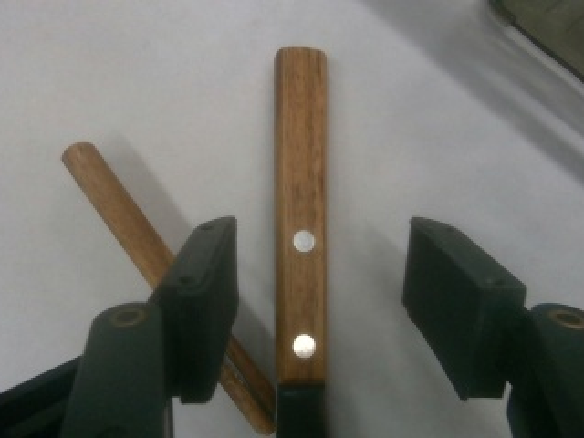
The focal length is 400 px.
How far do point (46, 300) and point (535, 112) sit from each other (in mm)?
166

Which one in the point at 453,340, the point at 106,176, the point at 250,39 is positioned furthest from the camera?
the point at 250,39

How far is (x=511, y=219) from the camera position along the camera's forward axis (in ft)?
0.393

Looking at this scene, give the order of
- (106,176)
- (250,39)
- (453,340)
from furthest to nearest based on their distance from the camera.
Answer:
(250,39)
(106,176)
(453,340)

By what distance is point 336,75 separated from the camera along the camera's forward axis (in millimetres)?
131

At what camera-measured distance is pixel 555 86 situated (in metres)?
0.125

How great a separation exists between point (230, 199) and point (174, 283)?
2.36 inches

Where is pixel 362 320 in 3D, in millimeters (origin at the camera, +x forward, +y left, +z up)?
(118, -21, -30)

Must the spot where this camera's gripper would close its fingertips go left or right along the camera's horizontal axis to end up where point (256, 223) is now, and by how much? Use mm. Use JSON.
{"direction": "left", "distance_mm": 18}

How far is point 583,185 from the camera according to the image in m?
0.120

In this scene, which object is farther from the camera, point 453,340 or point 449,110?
point 449,110

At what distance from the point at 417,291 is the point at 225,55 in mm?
99

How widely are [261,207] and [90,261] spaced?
2.28 inches

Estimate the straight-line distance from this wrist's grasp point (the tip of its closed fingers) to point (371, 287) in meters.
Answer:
0.023

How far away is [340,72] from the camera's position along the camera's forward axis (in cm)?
13.1

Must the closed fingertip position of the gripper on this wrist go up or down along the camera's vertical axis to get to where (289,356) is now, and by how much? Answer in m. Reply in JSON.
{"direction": "down", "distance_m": 0.029}

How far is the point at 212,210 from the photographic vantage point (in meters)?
0.126

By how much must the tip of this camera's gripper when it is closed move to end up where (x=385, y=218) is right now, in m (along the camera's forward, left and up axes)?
(0.010, -0.022, 0.007)

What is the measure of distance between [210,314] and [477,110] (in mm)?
106

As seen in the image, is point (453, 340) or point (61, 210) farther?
point (61, 210)

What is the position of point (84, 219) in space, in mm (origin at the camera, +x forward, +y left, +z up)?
(129, 68, 0)

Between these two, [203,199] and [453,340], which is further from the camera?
[203,199]

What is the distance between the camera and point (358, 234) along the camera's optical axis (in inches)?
4.81

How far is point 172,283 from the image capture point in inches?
2.73

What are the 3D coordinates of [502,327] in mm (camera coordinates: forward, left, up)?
(67, -36, -18)

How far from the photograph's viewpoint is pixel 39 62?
14.0 cm

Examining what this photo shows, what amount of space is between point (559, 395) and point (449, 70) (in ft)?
0.349
